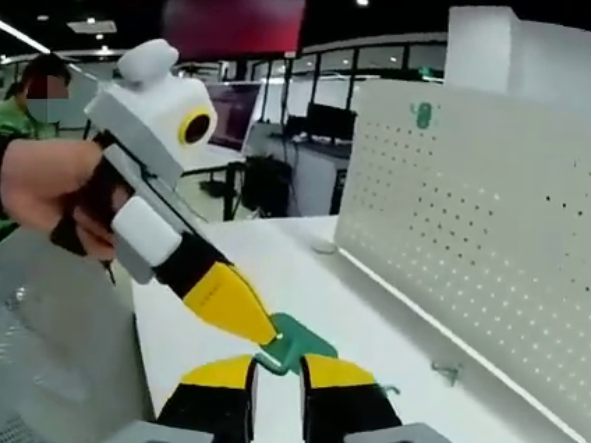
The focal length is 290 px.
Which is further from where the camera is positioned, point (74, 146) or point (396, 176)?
point (396, 176)

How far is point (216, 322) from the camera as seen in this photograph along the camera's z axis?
13.1cm

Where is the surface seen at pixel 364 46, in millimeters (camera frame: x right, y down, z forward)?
(1158, -2827, 4092)

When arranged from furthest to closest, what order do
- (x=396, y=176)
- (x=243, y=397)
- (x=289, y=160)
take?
(x=289, y=160), (x=396, y=176), (x=243, y=397)

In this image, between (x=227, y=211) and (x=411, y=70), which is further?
(x=411, y=70)

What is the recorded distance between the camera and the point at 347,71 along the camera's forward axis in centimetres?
445.0

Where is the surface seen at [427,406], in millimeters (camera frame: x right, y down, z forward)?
(160, 219, 275)

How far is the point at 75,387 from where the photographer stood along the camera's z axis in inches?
8.24

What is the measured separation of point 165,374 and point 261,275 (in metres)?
0.262

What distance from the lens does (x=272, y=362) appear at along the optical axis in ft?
0.447

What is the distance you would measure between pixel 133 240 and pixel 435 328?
0.464 metres

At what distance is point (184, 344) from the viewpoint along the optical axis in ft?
1.046

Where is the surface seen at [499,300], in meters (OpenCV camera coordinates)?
(0.290, 0.111, 0.334)

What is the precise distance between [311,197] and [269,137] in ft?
3.049

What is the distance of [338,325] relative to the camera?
0.409 metres

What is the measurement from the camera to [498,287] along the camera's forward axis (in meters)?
0.337

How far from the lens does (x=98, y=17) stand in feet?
10.321

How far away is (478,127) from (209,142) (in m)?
0.802

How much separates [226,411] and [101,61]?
21.354ft

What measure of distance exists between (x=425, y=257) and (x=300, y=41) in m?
0.563

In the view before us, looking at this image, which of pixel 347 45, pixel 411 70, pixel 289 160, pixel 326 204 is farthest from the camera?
pixel 347 45

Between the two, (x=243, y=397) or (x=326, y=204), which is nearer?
(x=243, y=397)

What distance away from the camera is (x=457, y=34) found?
6.983ft
